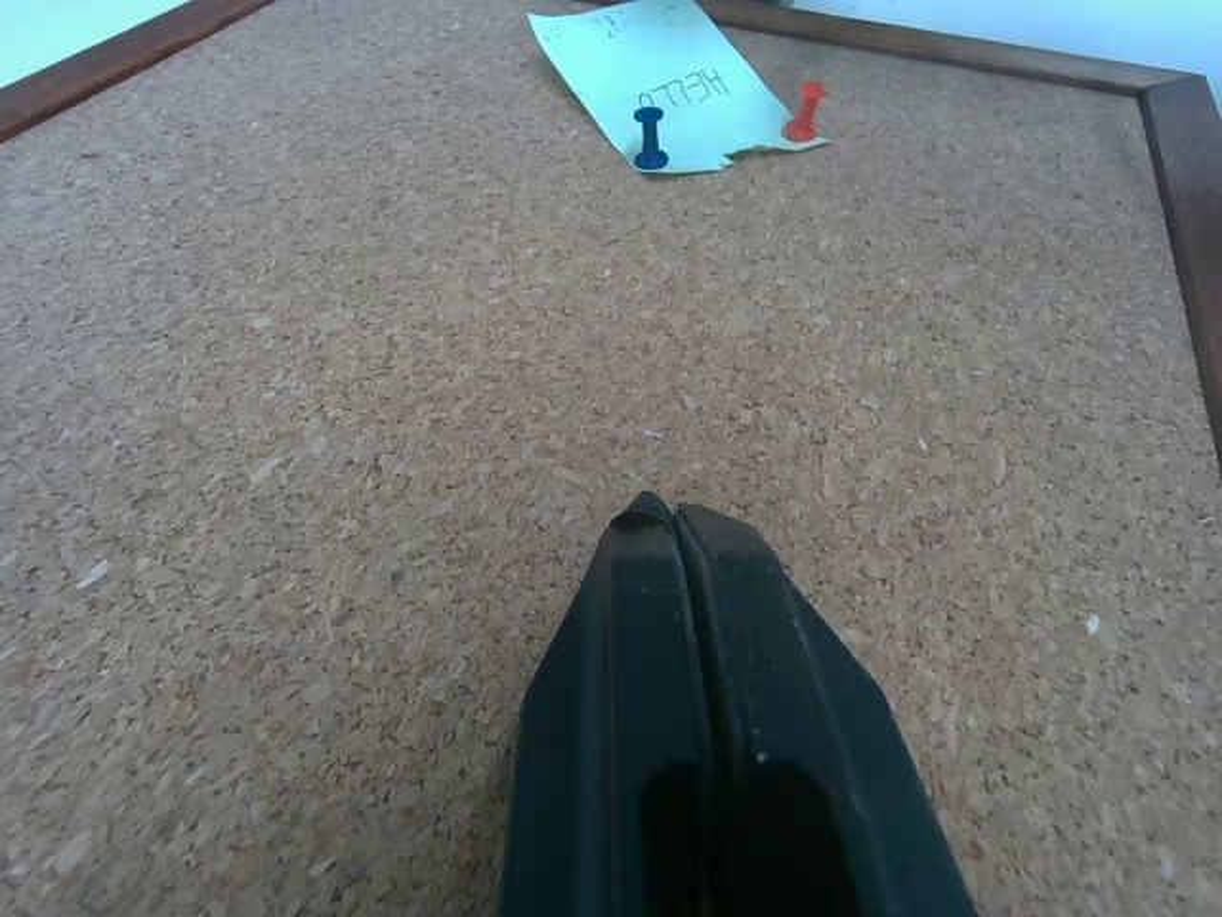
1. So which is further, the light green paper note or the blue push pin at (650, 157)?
The light green paper note
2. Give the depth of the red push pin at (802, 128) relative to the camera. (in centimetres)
18.4 cm
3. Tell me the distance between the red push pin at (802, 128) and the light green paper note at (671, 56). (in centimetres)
4.7 cm
